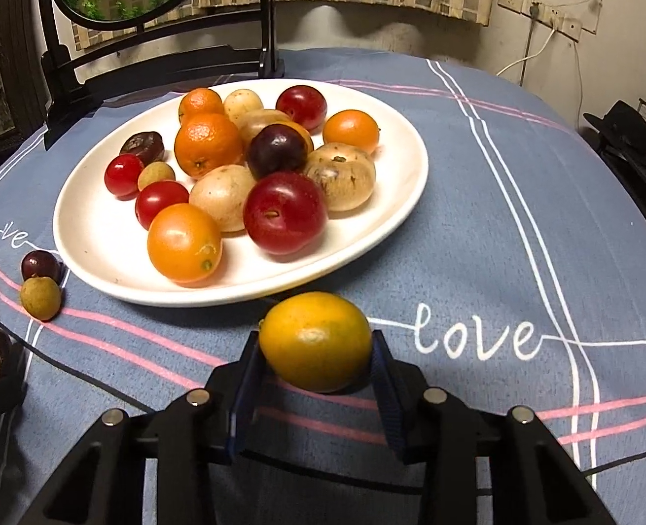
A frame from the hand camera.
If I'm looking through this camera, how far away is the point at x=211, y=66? 301 millimeters.
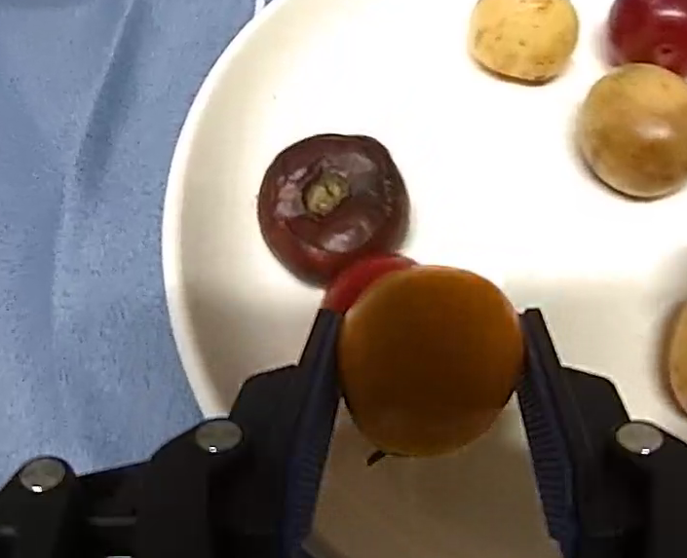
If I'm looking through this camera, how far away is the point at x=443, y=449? 109 millimeters.
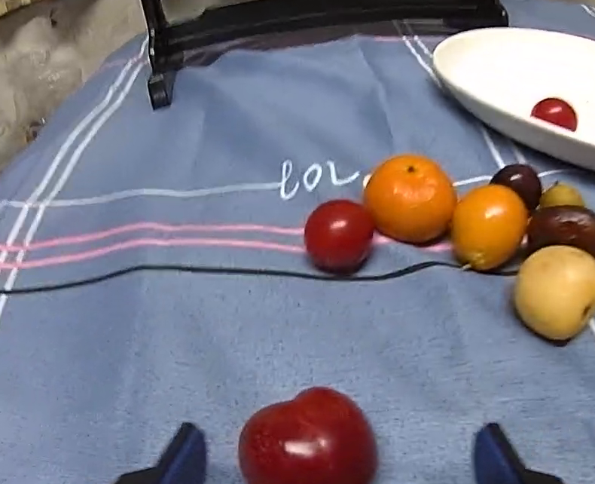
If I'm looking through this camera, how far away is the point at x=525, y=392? 150 millimeters.
